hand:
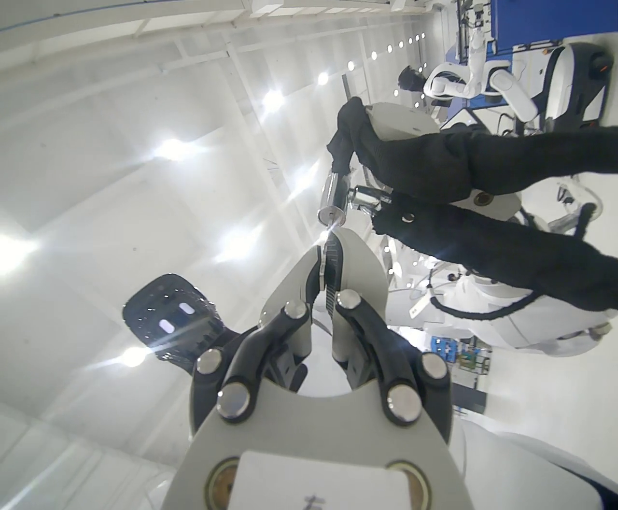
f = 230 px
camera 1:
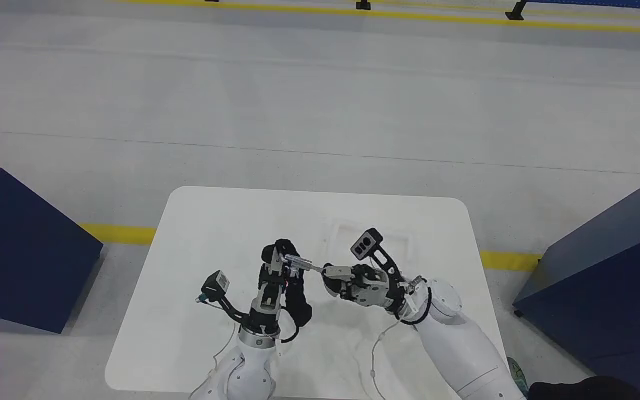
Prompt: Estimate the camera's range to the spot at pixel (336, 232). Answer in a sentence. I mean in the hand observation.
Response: The spot at pixel (336, 232) is at a depth of 0.12 m.

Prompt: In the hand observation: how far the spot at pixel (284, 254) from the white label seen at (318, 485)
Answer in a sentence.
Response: The straight-line distance between the spot at pixel (284, 254) and the white label seen at (318, 485) is 4.24 m.

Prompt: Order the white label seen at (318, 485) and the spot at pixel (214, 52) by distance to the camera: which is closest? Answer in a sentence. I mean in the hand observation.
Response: When the white label seen at (318, 485) and the spot at pixel (214, 52) are compared by distance to the camera, the closer is the white label seen at (318, 485).

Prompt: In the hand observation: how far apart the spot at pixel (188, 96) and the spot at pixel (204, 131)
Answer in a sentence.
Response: The spot at pixel (204, 131) lies at a distance from the spot at pixel (188, 96) of about 0.45 m.

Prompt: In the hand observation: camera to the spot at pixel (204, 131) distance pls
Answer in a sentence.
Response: The estimated depth of the spot at pixel (204, 131) from the camera is 3.14 m.

